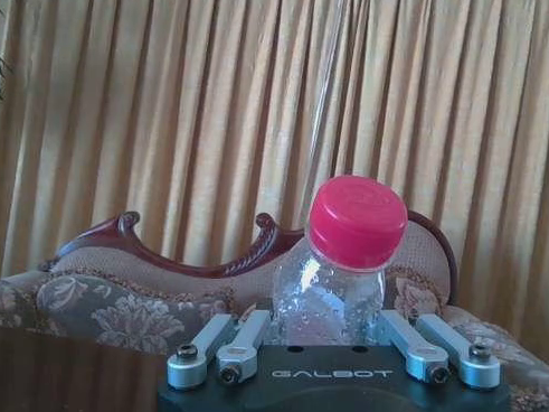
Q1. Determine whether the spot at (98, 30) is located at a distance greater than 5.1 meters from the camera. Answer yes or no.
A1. No.

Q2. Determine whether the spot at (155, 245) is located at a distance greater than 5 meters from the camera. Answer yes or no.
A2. No.

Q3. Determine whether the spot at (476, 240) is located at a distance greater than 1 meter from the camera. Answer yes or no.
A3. Yes.

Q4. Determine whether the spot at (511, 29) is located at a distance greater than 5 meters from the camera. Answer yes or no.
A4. No.

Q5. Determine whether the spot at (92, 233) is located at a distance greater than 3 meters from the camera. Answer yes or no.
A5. No.

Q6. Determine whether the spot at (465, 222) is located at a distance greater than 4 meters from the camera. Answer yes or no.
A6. No.

